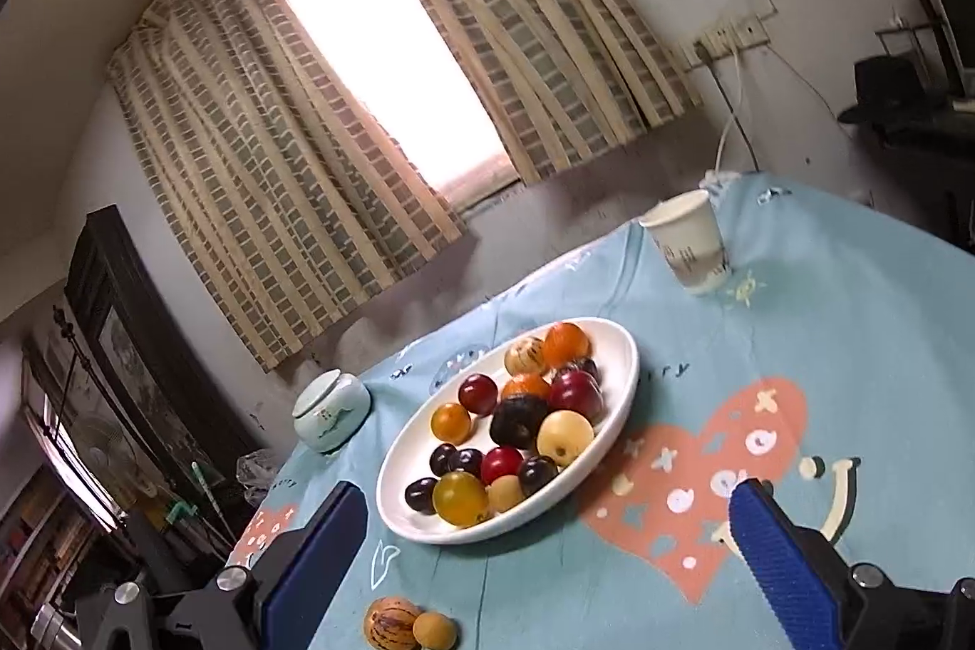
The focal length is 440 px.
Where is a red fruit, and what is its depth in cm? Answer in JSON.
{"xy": [503, 462], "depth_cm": 30.2}
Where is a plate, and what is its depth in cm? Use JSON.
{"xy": [614, 349], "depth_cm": 37.2}
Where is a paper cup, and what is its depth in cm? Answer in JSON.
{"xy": [681, 224], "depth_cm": 36.2}
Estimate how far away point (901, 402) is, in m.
0.179
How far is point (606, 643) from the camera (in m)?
0.181
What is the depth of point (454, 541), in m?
0.258
